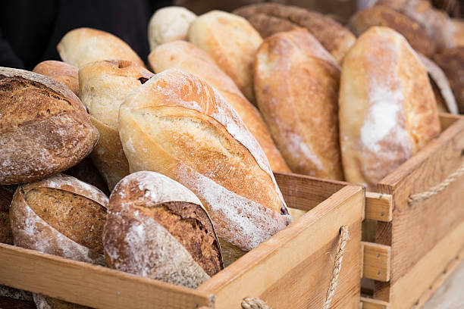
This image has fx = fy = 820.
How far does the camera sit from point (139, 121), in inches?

41.0 inches

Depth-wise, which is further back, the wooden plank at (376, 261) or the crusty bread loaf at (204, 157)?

the wooden plank

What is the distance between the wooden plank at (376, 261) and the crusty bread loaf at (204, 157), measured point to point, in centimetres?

36.8 centimetres

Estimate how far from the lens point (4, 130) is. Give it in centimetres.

97.9 centimetres

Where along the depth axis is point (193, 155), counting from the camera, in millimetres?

1059 millimetres

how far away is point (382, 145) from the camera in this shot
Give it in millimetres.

1413 millimetres

